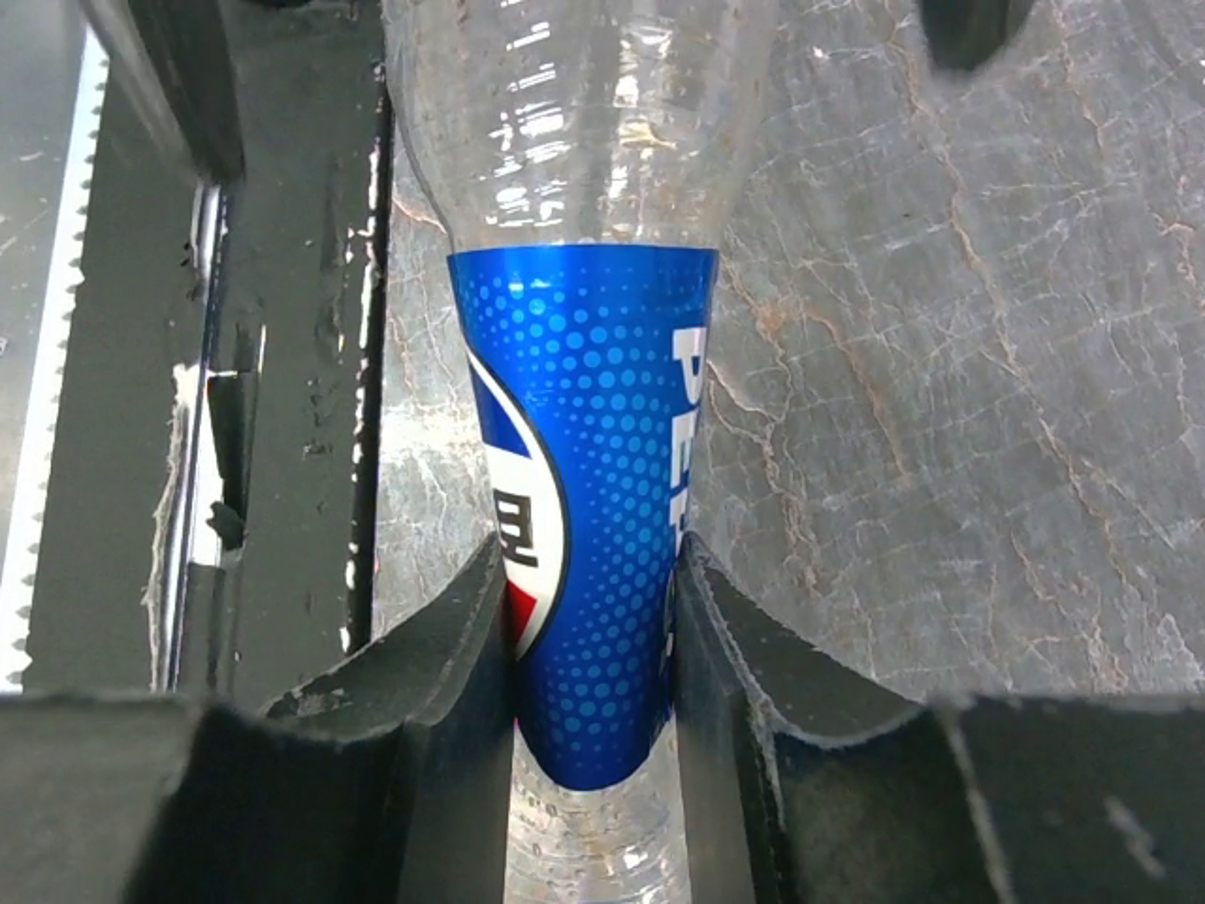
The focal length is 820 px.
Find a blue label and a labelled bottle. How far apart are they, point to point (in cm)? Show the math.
Blue label: at (584, 315), depth ≈ 10.5 cm
Labelled bottle: at (578, 104), depth ≈ 10.2 cm
Difference in the image plane ≈ 2.6 cm
Depth difference = 10.5 − 10.2 = 0.3 cm
Straight-line distance = √(difference in the image plane² + depth difference²) = √(2.6² + 0.3²) = 2.6 cm
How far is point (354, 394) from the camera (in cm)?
28.4
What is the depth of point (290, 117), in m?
0.311
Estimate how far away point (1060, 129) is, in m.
0.280
